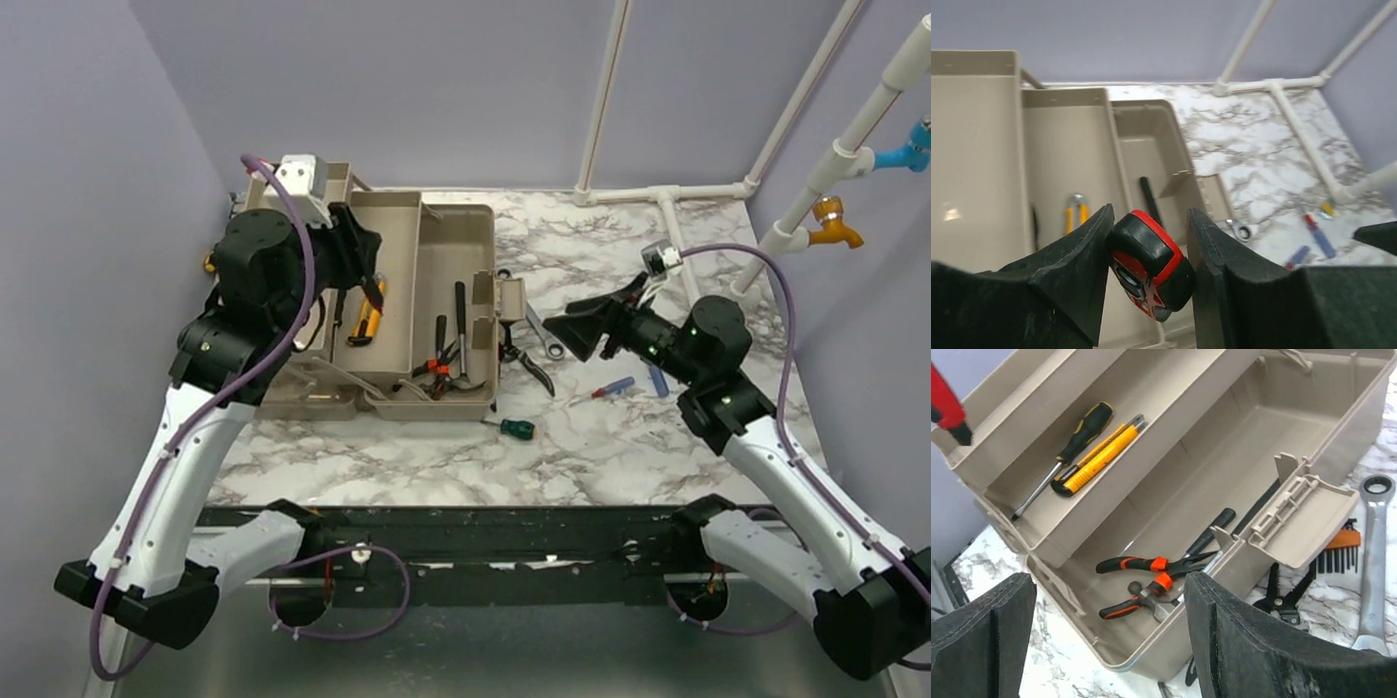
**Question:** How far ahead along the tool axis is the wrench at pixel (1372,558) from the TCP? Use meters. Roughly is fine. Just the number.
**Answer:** 0.14

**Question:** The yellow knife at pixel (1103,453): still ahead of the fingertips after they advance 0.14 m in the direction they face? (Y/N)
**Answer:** Y

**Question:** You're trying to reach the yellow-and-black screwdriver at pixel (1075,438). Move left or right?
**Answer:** left

